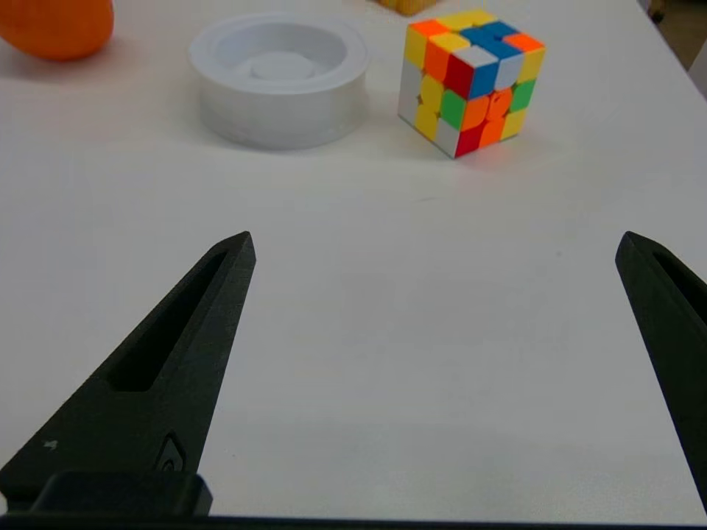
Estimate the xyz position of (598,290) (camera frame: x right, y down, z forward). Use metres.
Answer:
(0.111, 0.012, 0.207)

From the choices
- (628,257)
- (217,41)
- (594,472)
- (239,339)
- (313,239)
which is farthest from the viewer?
(217,41)

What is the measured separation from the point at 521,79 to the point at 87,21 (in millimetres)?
269

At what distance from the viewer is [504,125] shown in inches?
11.00

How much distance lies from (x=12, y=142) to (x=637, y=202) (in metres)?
0.341

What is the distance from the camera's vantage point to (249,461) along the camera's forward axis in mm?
153

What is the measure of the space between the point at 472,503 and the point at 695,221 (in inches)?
8.02

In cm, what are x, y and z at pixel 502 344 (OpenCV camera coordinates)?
(6.0, 3.2, 18.6)

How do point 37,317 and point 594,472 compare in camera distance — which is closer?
point 594,472

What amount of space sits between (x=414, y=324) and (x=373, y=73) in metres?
0.222

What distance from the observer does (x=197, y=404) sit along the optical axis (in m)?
0.091

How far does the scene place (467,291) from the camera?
20.5 centimetres

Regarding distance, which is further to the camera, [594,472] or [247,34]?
[247,34]

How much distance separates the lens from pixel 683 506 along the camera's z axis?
145 millimetres

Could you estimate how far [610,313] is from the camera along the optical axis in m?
0.199

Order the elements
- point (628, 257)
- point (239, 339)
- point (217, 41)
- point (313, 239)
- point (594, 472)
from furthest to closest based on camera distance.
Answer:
point (217, 41), point (313, 239), point (239, 339), point (594, 472), point (628, 257)

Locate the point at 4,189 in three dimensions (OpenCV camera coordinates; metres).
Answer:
(-0.166, -0.036, 0.240)

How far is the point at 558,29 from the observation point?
425 mm

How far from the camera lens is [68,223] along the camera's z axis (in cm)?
22.5

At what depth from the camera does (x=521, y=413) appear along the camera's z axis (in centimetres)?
16.6

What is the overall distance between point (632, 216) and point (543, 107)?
115 millimetres

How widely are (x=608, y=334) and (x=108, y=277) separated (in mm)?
210

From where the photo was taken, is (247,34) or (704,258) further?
(247,34)
